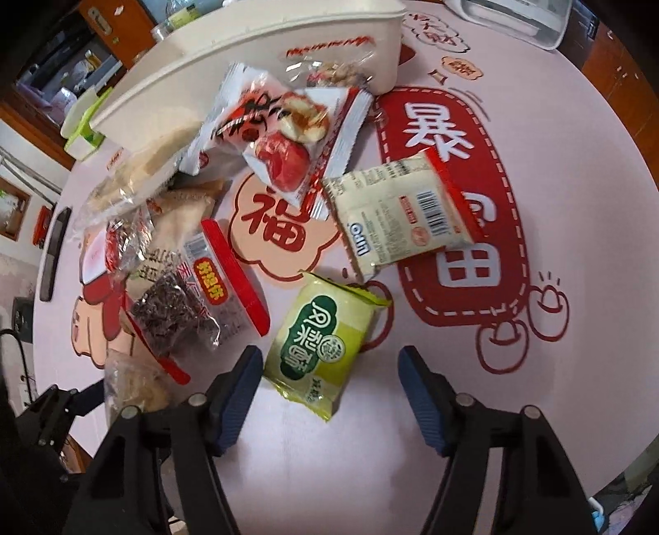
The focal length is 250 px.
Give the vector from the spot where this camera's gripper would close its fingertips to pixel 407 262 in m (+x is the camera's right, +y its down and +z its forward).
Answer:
(0.042, -0.048, 0.007)

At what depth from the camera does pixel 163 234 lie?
15.2 centimetres

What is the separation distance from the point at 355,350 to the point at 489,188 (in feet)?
0.46

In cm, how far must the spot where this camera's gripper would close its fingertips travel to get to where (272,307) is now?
4.3

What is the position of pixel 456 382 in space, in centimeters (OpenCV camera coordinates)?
(6.9, 5.5, 11.8)

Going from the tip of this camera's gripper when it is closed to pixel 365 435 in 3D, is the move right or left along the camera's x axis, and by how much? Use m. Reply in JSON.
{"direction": "right", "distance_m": 0.018}

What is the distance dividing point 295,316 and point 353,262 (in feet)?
0.13

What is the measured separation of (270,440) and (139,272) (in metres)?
0.15

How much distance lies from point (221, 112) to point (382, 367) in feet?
0.61

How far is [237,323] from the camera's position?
0.437 feet

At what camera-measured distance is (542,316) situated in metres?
0.12

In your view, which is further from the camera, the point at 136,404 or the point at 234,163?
the point at 234,163

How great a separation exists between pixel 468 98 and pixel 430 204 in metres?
0.15

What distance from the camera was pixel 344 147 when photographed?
0.14m

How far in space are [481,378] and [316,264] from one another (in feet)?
0.38

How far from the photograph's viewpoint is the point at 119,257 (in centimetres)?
13.1

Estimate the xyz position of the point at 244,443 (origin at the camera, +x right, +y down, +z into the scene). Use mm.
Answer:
(-53, 99, 126)

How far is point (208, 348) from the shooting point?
0.14 m

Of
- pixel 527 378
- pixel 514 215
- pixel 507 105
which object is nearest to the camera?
pixel 527 378

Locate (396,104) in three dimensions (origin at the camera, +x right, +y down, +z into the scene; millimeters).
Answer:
(55, -148, 165)

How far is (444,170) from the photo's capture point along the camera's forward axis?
131 mm

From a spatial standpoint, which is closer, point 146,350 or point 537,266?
point 537,266

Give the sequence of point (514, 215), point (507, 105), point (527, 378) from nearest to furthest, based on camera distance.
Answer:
point (527, 378), point (514, 215), point (507, 105)

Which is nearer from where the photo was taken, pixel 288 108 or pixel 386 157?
pixel 288 108

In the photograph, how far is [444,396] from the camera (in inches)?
2.73

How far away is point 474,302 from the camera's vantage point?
0.413 feet

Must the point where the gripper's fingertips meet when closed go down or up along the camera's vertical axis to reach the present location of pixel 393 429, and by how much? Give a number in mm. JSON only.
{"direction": "down", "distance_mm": 43}
